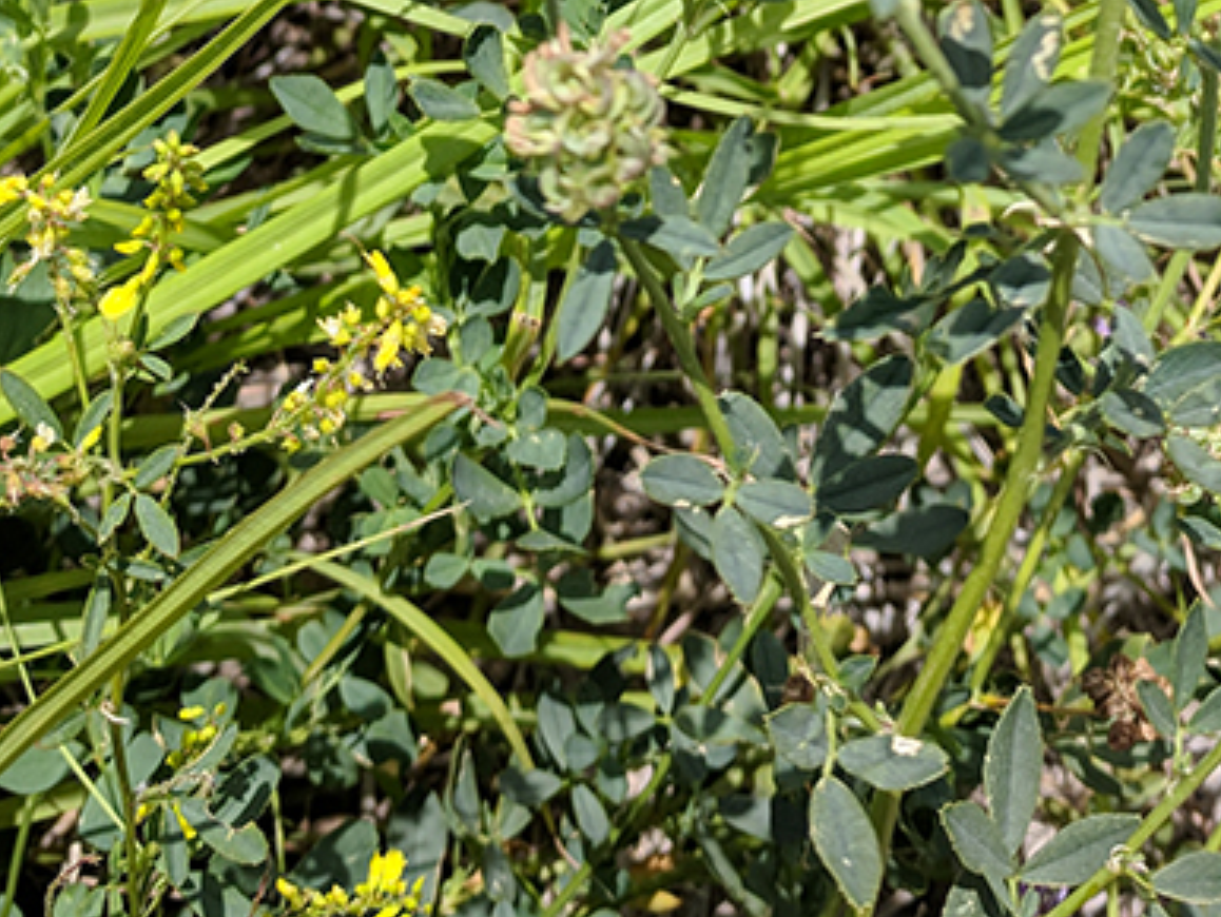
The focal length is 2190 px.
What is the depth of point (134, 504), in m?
0.31
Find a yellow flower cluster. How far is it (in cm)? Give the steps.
Pixel: (359, 358)
Opposite edges: (283, 444), (419, 289)
Size in pixels = sqrt((419 - 283)**2 + (444 - 289)**2) = 206 px
True size ~ 2.9 cm
Distance = focal length * true size / size in pixels = 2190 * 2.9 / 206 = 30.8 cm
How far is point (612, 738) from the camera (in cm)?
34.0
